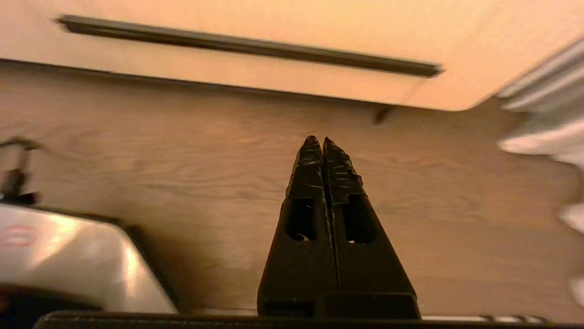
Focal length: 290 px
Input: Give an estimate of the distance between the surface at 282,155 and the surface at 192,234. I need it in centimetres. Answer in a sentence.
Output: The surface at 192,234 lies at a distance from the surface at 282,155 of about 26.2 centimetres.
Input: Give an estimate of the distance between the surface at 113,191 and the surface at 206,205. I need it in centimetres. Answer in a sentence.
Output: The surface at 206,205 lies at a distance from the surface at 113,191 of about 20.9 centimetres.
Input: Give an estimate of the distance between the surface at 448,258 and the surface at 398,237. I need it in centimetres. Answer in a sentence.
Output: The surface at 398,237 lies at a distance from the surface at 448,258 of about 11.8 centimetres.
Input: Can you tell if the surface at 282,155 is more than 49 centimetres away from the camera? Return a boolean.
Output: true
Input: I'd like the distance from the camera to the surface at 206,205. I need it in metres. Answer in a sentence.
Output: Looking through the camera, the surface at 206,205 is about 0.643 metres away.
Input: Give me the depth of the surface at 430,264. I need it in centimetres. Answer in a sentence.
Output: The camera sees the surface at 430,264 at a depth of 64.0 centimetres.
